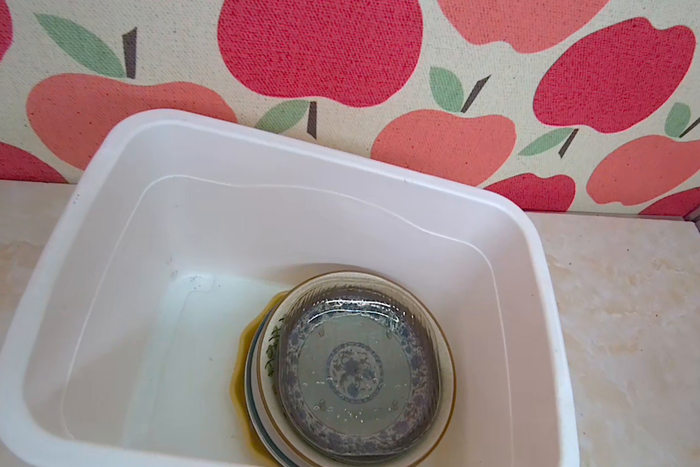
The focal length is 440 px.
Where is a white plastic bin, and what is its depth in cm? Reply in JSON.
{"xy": [212, 211], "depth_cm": 38.2}
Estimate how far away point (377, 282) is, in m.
0.425
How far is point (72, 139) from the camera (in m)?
0.431
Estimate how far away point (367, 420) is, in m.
0.380
